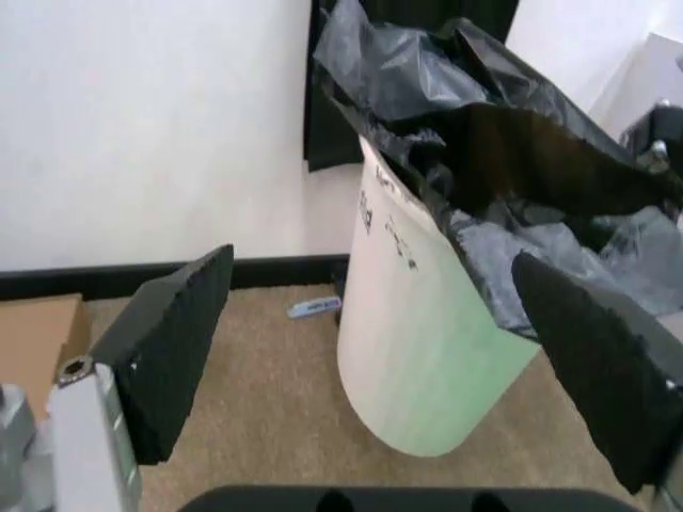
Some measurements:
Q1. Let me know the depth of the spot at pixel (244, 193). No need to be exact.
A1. 58 cm

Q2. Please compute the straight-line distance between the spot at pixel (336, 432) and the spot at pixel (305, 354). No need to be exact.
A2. 12 cm

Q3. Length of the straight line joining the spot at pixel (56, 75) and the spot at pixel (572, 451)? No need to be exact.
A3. 86 cm

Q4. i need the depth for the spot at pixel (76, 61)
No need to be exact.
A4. 43 cm

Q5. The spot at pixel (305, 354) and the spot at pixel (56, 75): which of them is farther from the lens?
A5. the spot at pixel (305, 354)

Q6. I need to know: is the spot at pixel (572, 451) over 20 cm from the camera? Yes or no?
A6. yes

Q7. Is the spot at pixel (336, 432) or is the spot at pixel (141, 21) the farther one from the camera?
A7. the spot at pixel (336, 432)

